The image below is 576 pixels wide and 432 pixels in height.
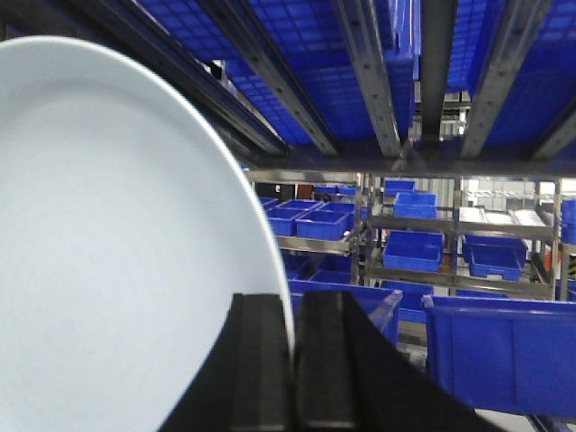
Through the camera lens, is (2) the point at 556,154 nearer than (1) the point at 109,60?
No

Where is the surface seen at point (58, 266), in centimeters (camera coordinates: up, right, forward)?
(-1.8, -8.0, 16.0)

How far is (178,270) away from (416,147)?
0.975 meters

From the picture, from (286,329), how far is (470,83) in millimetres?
874

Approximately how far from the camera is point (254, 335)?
0.320 feet

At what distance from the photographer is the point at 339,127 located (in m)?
0.988

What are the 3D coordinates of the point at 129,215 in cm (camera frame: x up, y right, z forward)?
(0.0, -5.2, 14.9)

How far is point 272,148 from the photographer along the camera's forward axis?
1093mm

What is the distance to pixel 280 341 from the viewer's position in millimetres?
96

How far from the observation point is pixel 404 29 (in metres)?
0.657

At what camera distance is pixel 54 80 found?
0.477 ft

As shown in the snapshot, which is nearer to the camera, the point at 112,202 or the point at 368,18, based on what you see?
the point at 112,202

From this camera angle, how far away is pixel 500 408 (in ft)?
2.595

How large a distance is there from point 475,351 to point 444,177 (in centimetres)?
44.3

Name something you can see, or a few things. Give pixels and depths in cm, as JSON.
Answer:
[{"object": "plate", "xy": [106, 251], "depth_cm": 15.4}]

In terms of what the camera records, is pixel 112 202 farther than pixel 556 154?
No

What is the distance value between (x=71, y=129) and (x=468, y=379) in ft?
2.622

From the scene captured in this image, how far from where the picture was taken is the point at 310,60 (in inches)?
26.69
